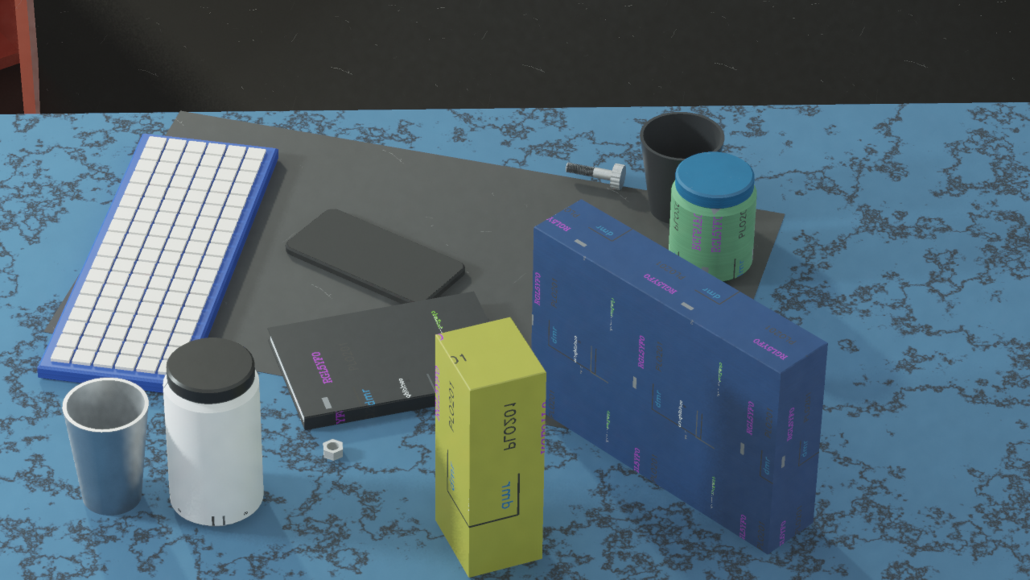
### Need depth of the jar at (x=213, y=432) from the camera.
2.9 m

### The book at (x=368, y=358) — depth?
3.1 m

### Say the depth of the keyboard at (x=159, y=259).
3.2 m

### camera to the nut at (x=331, y=453) distance pls
3.0 m

